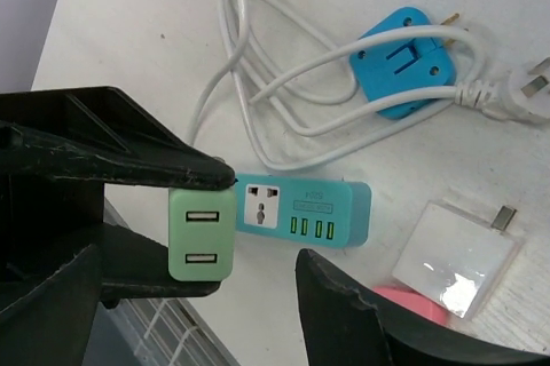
Query: The green USB charger located at (x=202, y=217) within 4.1 centimetres of the fingers' ends?
Result: Yes
